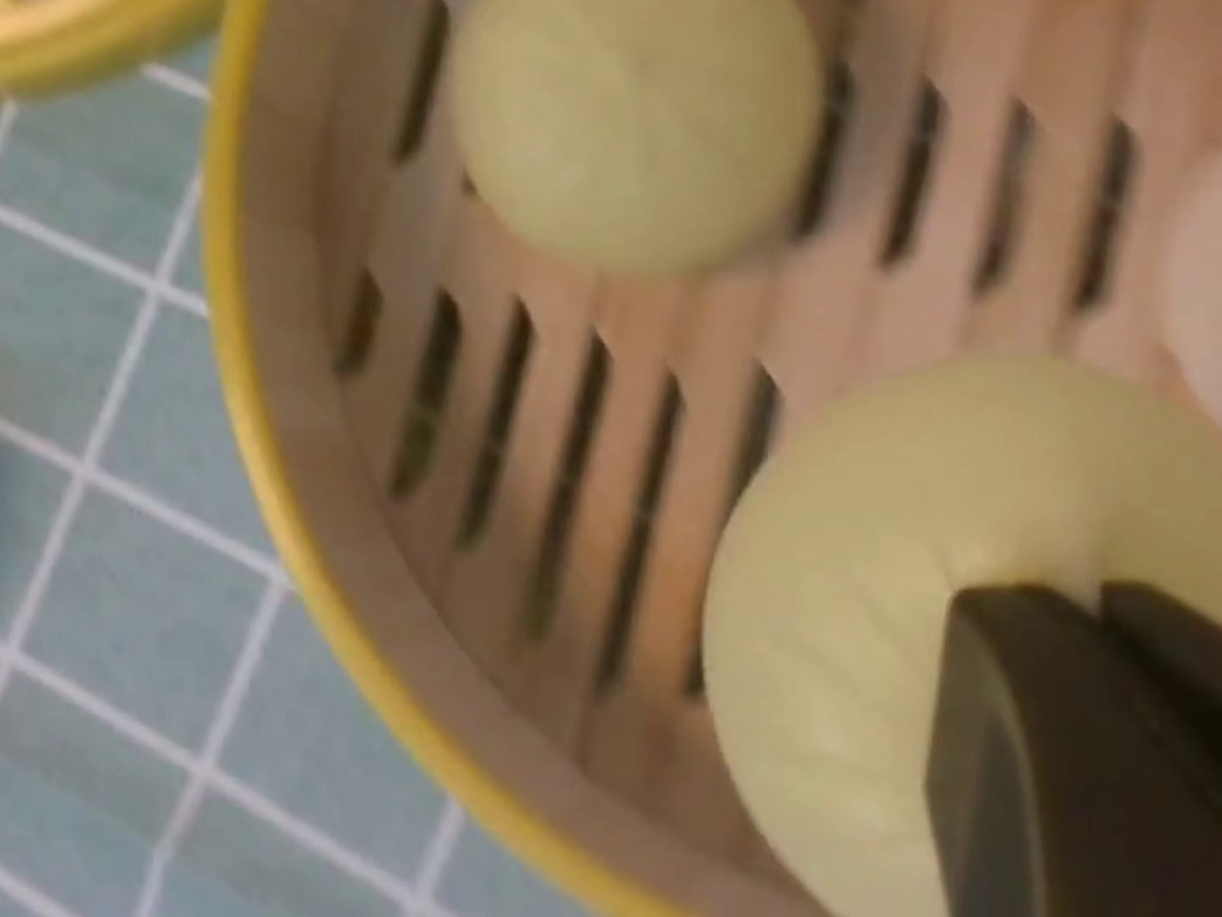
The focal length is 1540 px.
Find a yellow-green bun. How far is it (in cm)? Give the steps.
Position in the image: (637, 74)
Opposite edges: (453, 89), (820, 89)
Size in pixels = 820 − 453 = 367 px
Real size ≈ 5.5 cm
Depth = focal length × real size ÷ size in pixels = 1540 × 5.5 ÷ 367 = 23.1 cm
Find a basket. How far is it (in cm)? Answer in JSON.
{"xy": [507, 415], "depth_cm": 26.2}
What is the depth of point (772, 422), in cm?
24.4
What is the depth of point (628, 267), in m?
0.236
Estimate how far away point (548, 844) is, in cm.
21.4
